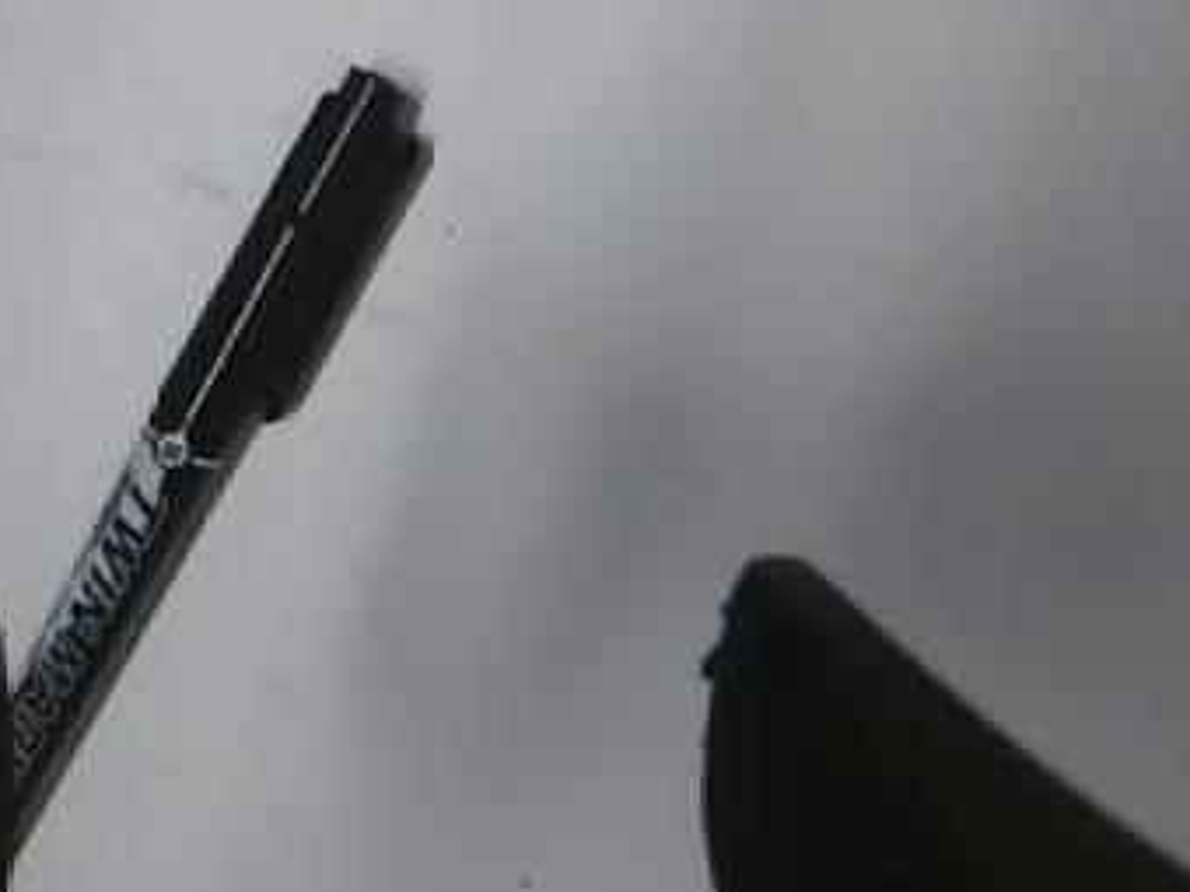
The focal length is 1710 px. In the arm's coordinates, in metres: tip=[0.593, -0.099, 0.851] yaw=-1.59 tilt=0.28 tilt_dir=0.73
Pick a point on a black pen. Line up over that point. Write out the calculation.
Black pen: pixel (313, 246)
Where the gripper would land: (469, 459)
Offset right in the picture ≈ -0.015 m
Offset up in the picture ≈ 0.024 m
Picture right, in the arm's axes = (cos(yaw), sin(yaw)) = (cos(-1.59), sin(-1.59)) = (-0.019, -1.000)
Picture up, in the arm's axes = (-sin(yaw), cos(yaw)) = (1.000, -0.019)
Move = offset right × picture right + offset up × picture up = -0.015 × (-0.019, -1.000) + 0.024 × (1.000, -0.019) = (0.024, 0.015) m
Goal = tip + move = (0.593, -0.099) + (0.024, 0.015) = (0.617, -0.084) m
Length of the move = √(0.024² + 0.015²) = 0.028 m
Lined up to begin with (within 0.02 m)? 0.028 ≥ 0.02, so no
